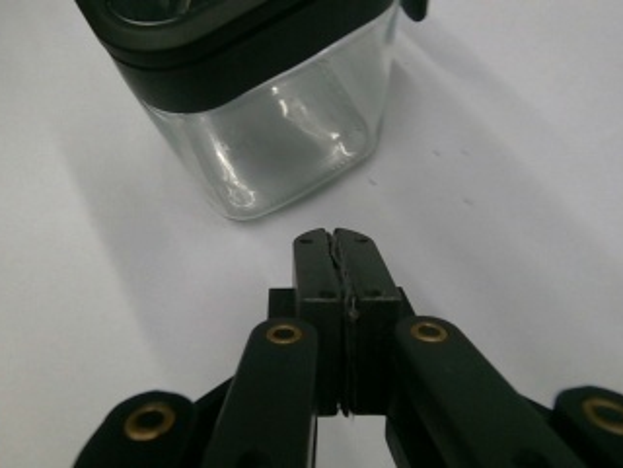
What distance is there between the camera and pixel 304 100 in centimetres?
16.9

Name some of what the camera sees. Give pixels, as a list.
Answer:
- clear container wall [271,137]

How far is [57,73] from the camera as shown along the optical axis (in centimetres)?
19.3

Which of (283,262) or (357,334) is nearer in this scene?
(357,334)

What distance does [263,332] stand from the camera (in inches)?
2.80

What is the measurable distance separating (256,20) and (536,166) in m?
0.12

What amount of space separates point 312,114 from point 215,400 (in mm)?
127

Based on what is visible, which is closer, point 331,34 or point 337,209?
point 331,34

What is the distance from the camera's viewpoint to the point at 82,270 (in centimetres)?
15.5

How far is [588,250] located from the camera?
146 millimetres

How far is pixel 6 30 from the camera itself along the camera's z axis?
0.676ft

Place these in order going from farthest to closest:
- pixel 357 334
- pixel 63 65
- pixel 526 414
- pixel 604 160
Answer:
1. pixel 63 65
2. pixel 604 160
3. pixel 357 334
4. pixel 526 414

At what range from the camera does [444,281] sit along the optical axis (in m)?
0.14

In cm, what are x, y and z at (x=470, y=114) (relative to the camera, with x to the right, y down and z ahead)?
(6.2, -4.7, 16.9)

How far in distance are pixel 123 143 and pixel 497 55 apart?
6.33 inches

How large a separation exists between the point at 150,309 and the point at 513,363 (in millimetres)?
121

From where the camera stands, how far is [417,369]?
62mm

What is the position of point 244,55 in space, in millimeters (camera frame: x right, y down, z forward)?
(-14, -36, 85)
